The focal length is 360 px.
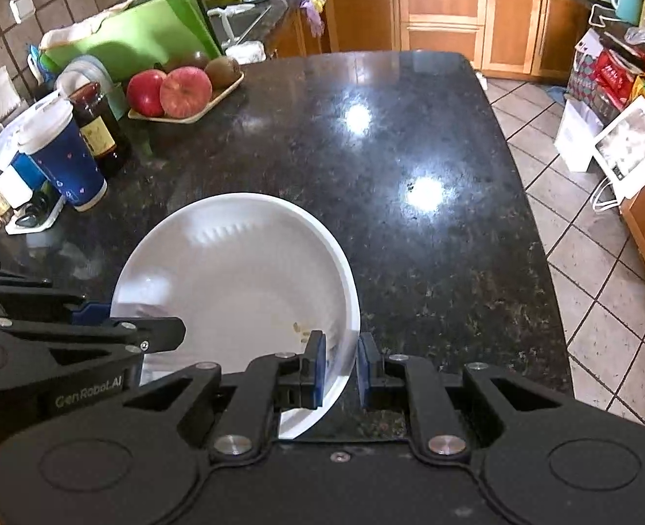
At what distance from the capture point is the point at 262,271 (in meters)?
0.189

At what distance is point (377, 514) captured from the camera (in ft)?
0.138

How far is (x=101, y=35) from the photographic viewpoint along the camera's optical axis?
513 millimetres

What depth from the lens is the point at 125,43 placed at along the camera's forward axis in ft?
1.791

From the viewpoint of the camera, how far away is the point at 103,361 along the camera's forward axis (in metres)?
0.103

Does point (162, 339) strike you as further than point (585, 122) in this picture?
No

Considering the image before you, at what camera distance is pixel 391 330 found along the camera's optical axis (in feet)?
0.888

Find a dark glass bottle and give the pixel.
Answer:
(99, 126)

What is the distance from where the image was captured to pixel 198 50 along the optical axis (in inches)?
23.16

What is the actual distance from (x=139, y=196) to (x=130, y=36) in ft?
1.281

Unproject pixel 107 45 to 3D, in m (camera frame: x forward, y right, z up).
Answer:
(0.540, -0.440, 0.427)

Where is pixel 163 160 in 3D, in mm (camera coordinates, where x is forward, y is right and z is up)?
(454, -220, 138)

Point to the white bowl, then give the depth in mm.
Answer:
(236, 282), 194 mm

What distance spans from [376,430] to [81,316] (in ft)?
0.638

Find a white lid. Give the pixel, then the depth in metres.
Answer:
(45,125), 0.316 metres

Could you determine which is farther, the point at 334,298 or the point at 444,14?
the point at 444,14

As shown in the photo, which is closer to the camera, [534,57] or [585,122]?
[585,122]

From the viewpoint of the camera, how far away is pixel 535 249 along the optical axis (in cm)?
28.8

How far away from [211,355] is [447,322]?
0.174m

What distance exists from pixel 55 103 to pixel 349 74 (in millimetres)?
429
